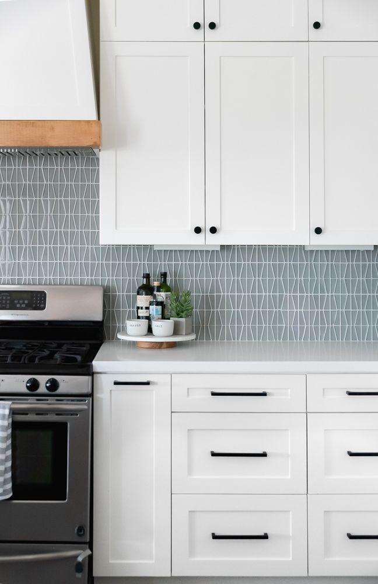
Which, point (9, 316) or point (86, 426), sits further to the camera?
point (9, 316)

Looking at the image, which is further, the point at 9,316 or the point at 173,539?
the point at 9,316

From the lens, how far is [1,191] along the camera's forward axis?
101 inches

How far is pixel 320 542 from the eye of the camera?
2.04 metres

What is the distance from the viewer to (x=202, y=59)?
2248 mm

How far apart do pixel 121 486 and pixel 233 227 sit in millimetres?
1180

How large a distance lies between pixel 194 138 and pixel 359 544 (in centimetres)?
182

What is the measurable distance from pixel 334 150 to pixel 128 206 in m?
0.95

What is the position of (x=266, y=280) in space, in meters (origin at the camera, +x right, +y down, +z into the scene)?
(0.40, -0.06, 2.60)

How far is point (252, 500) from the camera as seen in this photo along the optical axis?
202 cm

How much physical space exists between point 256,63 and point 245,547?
2.03m

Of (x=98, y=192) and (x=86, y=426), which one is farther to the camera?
(x=98, y=192)

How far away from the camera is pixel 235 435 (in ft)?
6.66

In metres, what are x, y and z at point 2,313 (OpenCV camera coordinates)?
(-0.91, 0.10, 2.50)

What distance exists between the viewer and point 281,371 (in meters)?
2.03

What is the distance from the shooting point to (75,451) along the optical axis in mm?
1963

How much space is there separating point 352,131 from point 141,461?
66.0 inches

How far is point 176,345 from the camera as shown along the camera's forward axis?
2.40m

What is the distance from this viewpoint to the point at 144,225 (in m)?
2.28

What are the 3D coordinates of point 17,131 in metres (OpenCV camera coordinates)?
(-0.73, -0.68, 2.18)

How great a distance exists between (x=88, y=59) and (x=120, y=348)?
1.26 metres
